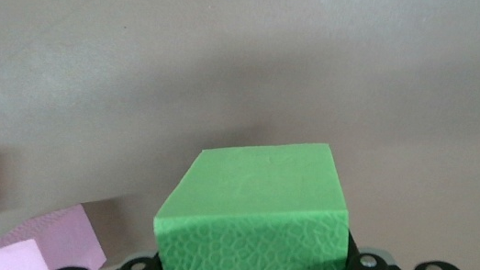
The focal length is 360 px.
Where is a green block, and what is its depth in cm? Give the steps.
Pixel: (251, 228)
Edge pixels: (154, 229), (348, 229)
Apparent size = 348 - 154 = 194 px
Real size ~ 6.2 cm
Depth = focal length * real size / apparent size = 360 * 6.2 / 194 = 11.5 cm
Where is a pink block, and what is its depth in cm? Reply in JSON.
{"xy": [54, 241], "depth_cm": 29.2}
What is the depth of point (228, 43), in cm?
29.4
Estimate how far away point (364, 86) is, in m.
0.296
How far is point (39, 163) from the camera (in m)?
0.324
